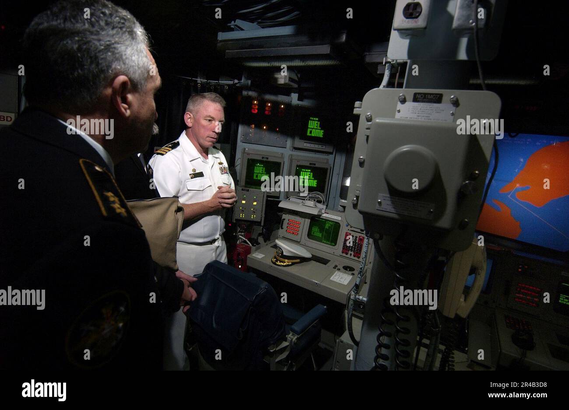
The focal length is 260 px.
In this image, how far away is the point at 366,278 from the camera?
2465 millimetres

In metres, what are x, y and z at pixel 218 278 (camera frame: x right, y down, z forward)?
(-0.41, 0.45, 1.62)

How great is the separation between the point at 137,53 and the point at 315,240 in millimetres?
2473

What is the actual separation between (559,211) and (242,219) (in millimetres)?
3159

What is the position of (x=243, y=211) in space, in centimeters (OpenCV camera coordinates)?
(-52, 8, 336)

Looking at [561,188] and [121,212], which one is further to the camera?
[561,188]

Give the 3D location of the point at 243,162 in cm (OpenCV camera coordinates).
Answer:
(-56, -57, 356)

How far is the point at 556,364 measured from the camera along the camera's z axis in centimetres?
149

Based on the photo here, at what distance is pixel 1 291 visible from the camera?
0.64m

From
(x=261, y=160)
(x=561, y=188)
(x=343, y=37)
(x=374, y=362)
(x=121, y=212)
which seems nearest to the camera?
(x=121, y=212)

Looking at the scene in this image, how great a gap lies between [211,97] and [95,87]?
71.5 inches

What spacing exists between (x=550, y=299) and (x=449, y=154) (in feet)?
6.17

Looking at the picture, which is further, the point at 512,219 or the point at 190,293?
the point at 512,219

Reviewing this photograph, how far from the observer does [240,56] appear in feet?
8.38

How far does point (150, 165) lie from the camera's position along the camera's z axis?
2.33 m

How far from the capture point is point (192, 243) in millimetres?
2385

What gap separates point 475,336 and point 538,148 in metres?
1.90

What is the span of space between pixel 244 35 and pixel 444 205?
247 centimetres

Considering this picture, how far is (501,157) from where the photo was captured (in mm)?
2637

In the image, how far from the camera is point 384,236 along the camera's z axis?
3.16ft

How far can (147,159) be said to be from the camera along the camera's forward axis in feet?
12.3

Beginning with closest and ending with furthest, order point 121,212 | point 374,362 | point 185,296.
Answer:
point 121,212
point 374,362
point 185,296

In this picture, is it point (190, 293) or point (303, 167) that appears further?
point (303, 167)
